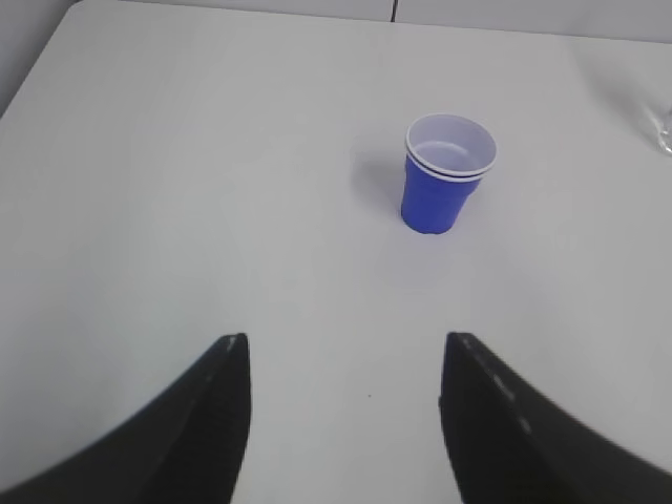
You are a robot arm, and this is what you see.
What is the distance between the camera and the surface at (552, 51)?

Judging by eye, the surface at (552, 51) is 0.66 metres from the camera.

How far away does the surface at (291, 279) sit from the point where this was shot?

The surface at (291, 279) sits 0.42 metres from the camera.

Is the surface at (506, 454) in excess of 0.05 metres from the lens?

yes

Taking depth into account, what's the distance between the surface at (653, 393) and the surface at (434, 71)?

Measured point to point, the surface at (653, 393) and the surface at (434, 71) are 0.41 metres apart.

Distance of the surface at (108, 118) from the lens?

The surface at (108, 118) appears at a camera distance of 0.53 metres.

What distance is the surface at (434, 71) from the camera at?

The range from the camera to the surface at (434, 71) is 0.62 metres.

What's the depth to the surface at (653, 393)?

The scene depth at the surface at (653, 393) is 0.38 metres.

From this vantage point, how far off is the surface at (116, 384)?

The surface at (116, 384) sits 0.36 metres from the camera.

